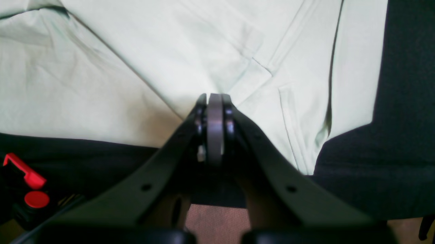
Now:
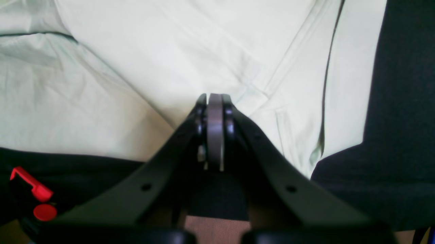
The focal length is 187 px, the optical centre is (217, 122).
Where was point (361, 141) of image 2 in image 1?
[370, 121]
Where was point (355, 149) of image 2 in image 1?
[364, 129]
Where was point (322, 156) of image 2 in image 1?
[329, 136]
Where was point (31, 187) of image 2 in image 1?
[23, 174]
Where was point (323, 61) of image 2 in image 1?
[330, 34]
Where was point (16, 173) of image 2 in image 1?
[9, 160]
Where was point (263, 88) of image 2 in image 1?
[266, 64]
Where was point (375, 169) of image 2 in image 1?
[384, 151]
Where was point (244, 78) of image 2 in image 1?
[246, 53]
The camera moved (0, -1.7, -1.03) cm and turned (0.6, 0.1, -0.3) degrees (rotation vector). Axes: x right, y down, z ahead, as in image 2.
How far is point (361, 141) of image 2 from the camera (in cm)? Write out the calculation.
Match in image 1: (370, 121)
Lens distortion: small
Corrected for the turn = (370, 121) rotated by (-0.6, -0.1, 0.3) degrees = (369, 124)
Shift in y = 124 - 141 = -17 px
Pixels from centre = 124 - 122 = 2 px
Depth = (focal length * move down - pixels from centre * move ahead) / shift = (187 * (-1.7) - 2 * (-1.03)) / (-17) = (-317.9 - (-2.06)) / (-17) = -315.84 / (-17) = 18.6 cm
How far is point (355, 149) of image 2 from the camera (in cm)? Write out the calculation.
Match in image 1: (364, 129)
Lens distortion: small
Corrected for the turn = (364, 129) rotated by (-0.6, -0.1, 0.3) degrees = (363, 132)
Shift in y = 132 - 149 = -17 px
Pixels from centre = 132 - 122 = 10 px
Depth = (focal length * move down - pixels from centre * move ahead) / shift = (187 * (-1.7) - 10 * (-1.03)) / (-17) = (-317.9 - (-10.3)) / (-17) = -307.6 / (-17) = 18.1 cm
